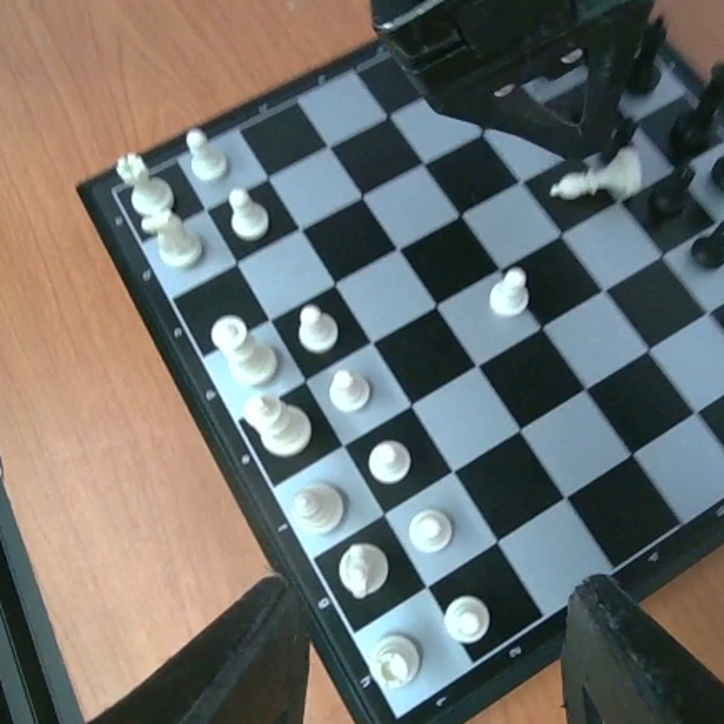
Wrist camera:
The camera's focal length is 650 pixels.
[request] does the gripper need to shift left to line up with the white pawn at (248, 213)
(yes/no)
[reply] Yes.
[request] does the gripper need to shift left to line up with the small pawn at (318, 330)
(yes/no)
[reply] Yes.
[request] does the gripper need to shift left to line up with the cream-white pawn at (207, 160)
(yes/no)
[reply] Yes.
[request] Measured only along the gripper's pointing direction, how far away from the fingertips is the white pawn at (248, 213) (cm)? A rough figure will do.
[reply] 21 cm.
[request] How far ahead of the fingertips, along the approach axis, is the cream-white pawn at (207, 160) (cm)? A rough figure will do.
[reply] 23 cm.
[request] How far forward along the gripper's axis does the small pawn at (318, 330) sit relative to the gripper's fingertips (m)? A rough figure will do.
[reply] 0.18 m.
